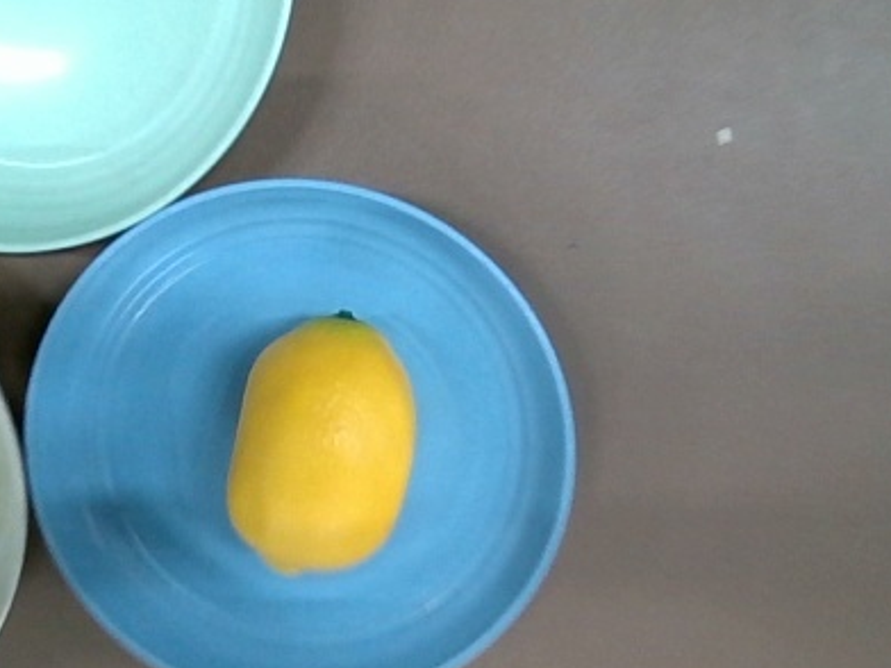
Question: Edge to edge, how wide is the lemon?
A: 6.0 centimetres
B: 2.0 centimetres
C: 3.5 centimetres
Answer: A: 6.0 centimetres

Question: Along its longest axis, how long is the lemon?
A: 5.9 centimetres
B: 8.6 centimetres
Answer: B: 8.6 centimetres

